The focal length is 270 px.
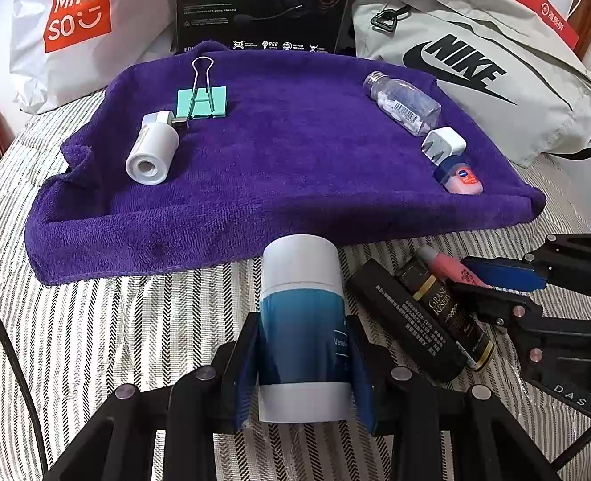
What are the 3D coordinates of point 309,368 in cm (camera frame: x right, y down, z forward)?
(0.5, 4.3, 8.5)

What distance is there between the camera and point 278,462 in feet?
0.291

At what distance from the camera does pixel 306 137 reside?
19.7 centimetres

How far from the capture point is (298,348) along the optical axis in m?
0.089

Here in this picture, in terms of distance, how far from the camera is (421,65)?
255 millimetres

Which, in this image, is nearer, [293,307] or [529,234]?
[293,307]

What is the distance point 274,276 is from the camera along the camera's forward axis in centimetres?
10.7

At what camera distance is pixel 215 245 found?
12.3 centimetres

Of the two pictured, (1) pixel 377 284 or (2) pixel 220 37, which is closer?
(1) pixel 377 284

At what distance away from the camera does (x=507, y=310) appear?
105 millimetres

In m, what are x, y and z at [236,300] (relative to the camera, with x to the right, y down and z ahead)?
(-0.029, 0.029, 0.130)

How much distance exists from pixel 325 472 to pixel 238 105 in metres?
0.259

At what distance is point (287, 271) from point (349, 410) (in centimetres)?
5.9

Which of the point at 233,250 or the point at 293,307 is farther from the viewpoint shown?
the point at 233,250

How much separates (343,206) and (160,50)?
32.4 centimetres

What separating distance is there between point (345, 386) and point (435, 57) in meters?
0.343

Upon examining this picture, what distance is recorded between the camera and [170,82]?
208 millimetres

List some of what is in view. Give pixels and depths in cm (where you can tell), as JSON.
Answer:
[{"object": "clear bottle", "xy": [398, 103]}, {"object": "striped bed", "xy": [129, 345], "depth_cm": 10.9}, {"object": "green clip", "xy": [201, 103], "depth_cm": 19.3}, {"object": "pink tube", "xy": [443, 261], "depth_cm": 14.2}, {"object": "small jar", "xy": [459, 178], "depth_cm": 17.5}, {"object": "purple towel", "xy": [284, 166], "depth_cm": 17.6}]
